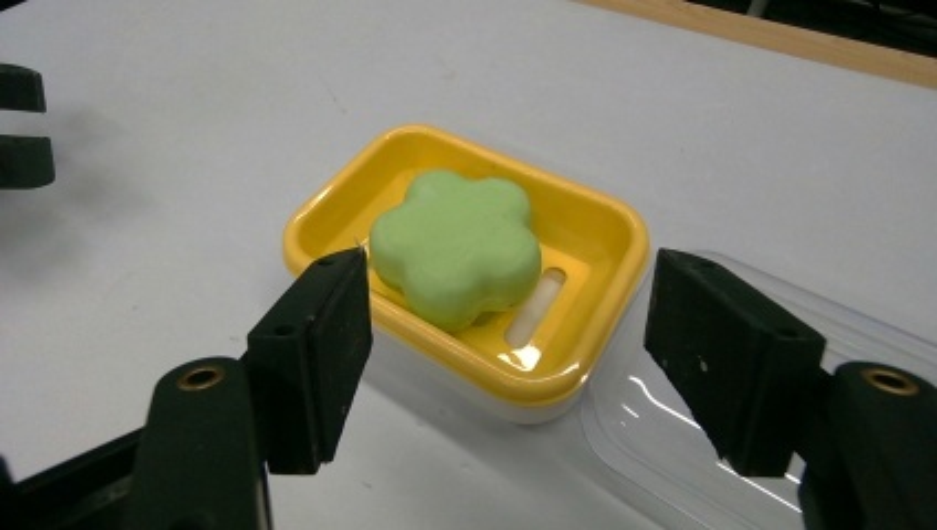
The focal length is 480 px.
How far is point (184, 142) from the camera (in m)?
0.283
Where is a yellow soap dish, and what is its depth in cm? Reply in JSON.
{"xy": [529, 376], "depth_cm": 15.3}
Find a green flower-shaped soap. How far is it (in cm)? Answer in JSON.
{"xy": [454, 241], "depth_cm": 17.1}
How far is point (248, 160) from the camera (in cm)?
27.1
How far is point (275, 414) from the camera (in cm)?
6.9
